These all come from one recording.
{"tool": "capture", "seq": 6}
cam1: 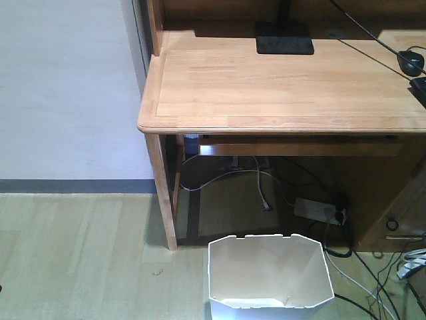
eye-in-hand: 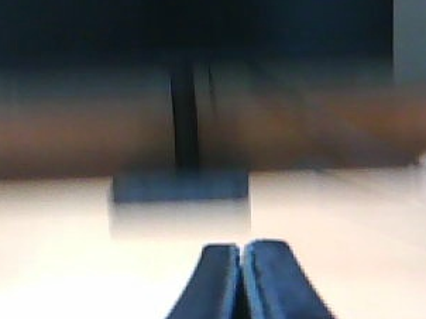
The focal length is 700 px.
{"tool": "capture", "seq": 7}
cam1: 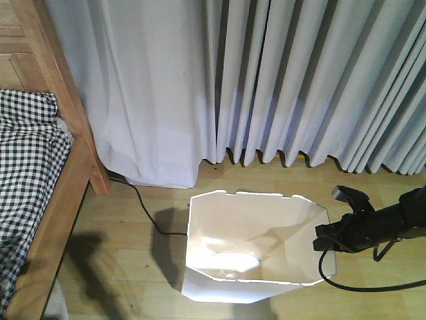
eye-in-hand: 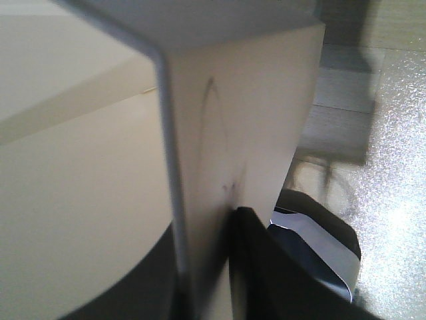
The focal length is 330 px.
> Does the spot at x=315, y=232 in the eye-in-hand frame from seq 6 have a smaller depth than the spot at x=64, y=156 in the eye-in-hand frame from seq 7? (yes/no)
No
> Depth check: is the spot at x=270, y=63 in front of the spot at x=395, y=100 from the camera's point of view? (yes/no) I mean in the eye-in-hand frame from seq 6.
Yes
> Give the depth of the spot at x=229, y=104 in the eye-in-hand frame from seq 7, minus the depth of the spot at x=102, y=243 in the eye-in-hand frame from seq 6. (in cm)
-66.8 centimetres
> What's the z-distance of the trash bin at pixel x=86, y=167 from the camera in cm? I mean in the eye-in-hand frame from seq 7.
34.9 centimetres
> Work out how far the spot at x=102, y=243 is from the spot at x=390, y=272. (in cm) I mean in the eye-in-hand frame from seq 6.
31.0 centimetres
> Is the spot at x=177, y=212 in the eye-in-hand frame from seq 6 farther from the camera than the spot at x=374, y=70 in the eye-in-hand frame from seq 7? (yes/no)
Yes
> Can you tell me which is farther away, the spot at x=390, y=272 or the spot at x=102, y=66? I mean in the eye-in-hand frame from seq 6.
The spot at x=102, y=66
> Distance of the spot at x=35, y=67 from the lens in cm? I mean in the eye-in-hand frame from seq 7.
34.2 centimetres
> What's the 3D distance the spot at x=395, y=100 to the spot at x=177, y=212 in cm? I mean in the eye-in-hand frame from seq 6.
39.7 centimetres
